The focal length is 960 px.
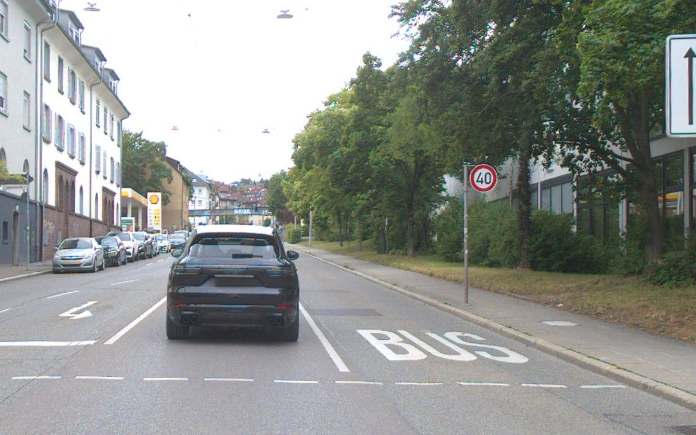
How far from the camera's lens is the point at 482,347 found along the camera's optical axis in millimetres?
14491

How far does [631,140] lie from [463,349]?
16.1 m

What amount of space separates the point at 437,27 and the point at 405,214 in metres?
21.1

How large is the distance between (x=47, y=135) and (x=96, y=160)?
15.2 metres

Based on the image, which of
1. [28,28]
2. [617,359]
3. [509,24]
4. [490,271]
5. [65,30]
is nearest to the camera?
[617,359]

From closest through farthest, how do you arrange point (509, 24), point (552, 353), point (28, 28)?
point (552, 353), point (509, 24), point (28, 28)

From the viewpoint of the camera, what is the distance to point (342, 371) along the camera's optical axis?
37.4 feet

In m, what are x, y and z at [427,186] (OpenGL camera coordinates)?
(4.40, 1.64, -53.93)

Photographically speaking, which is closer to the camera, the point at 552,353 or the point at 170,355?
the point at 170,355

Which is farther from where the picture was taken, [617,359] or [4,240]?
[4,240]

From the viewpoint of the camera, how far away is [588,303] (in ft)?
63.3

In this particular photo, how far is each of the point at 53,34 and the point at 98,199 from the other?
18.7 metres

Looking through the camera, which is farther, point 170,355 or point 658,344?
point 658,344

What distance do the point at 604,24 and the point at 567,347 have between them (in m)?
4.67

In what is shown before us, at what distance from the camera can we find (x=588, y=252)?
32.9 m

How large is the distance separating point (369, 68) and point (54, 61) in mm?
17839

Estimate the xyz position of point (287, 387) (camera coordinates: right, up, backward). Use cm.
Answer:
(-63, -170, -1003)

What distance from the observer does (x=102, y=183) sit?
220ft

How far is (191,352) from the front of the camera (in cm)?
1275

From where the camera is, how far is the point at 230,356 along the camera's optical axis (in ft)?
41.7

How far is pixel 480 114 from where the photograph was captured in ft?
83.7

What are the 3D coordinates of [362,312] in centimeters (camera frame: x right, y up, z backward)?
(31, -189, -2010)

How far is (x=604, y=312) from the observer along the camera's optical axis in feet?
59.3
